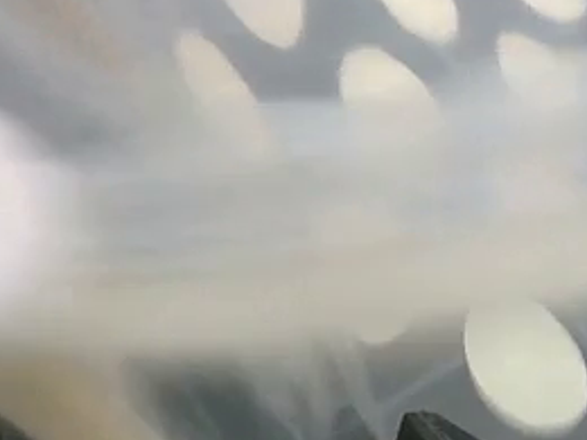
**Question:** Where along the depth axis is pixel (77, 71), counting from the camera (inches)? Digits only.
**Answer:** 9.0

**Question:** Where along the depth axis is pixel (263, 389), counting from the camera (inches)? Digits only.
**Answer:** 9.0

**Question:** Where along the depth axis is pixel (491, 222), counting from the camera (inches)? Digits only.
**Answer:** 10.0

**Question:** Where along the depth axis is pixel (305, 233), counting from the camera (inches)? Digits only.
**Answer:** 9.3

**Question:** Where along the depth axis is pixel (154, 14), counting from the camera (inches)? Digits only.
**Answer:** 9.4

